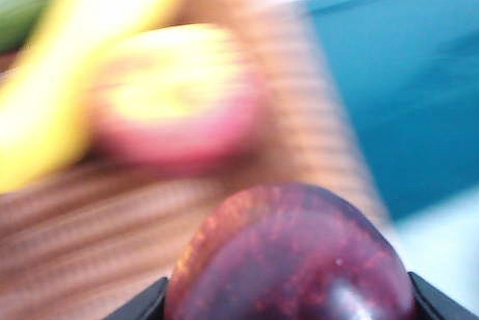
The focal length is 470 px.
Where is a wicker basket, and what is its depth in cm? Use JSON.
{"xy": [49, 254], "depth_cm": 23.7}
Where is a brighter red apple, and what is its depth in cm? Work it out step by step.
Position in the image: (179, 106)
Edges: (92, 118), (262, 84)
Apparent span = √((262 − 92)² + (118 − 84)²) = 173 px
Actual span ≈ 7.3 cm
Distance = focal length × actual span ÷ apparent span = 470 × 7.3 ÷ 173 = 19.8 cm
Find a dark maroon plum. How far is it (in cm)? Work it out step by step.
Position in the image: (290, 312)
Edges: (166, 303), (413, 303)
Apparent span = 413 − 166 = 247 px
Actual span ≈ 5.4 cm
Distance = focal length × actual span ÷ apparent span = 470 × 5.4 ÷ 247 = 10.3 cm
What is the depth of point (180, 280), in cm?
10.8
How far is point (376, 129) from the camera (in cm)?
29.6
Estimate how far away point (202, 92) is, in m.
0.199
